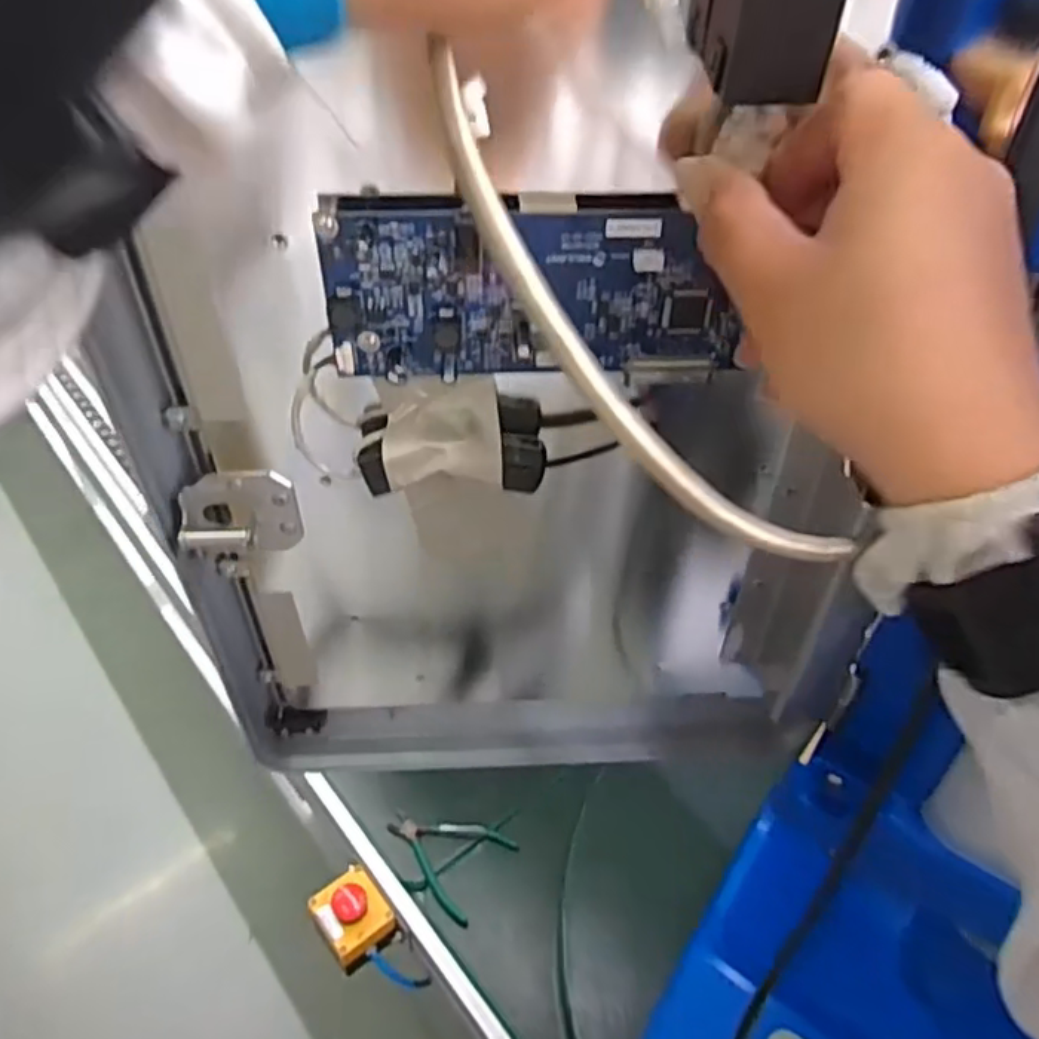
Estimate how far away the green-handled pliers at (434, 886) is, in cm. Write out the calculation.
Edges: (387, 824), (518, 851)
Actual span across the view ≈ 15.6 cm
Span in pixels = √((518 - 387)² + (851 - 824)²) = 134 px
Focal length ≈ 830 px
Depth = focal length · actual span / span in pixels = 830 · 15.6 / 134 = 96.6 cm
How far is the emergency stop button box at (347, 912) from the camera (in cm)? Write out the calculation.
Edges: (326, 883), (377, 948)
Actual span across the view ≈ 9.5 cm
Span in pixels = √((377 - 326)² + (948 - 883)²) = 83 px
Depth = focal length · actual span / span in pixels = 830 · 9.5 / 83 = 95.0 cm
